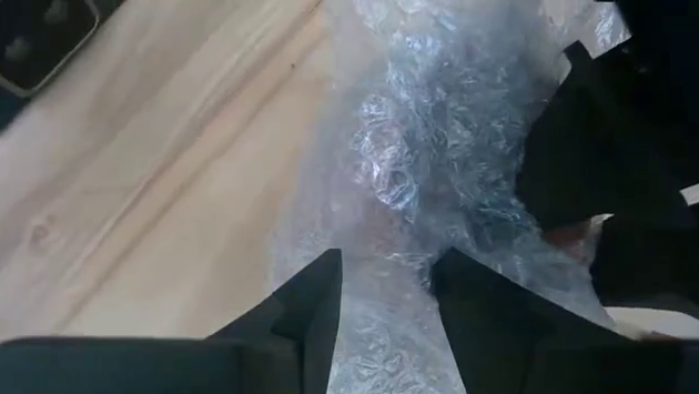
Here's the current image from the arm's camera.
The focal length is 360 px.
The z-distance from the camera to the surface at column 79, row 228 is one hundred forty-four millimetres.
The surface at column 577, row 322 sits sixty-two millimetres from the camera.
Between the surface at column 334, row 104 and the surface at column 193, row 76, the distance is sixty-three millimetres.
